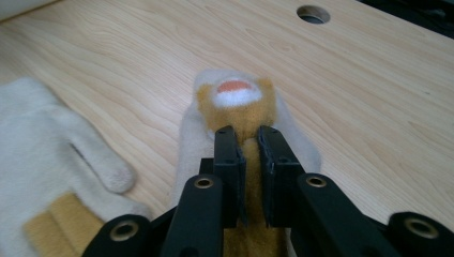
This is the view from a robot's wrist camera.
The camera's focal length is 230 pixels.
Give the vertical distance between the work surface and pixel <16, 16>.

0.0 centimeters.

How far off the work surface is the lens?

18.8 centimeters.

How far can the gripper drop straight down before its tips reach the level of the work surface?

9.1 centimeters.

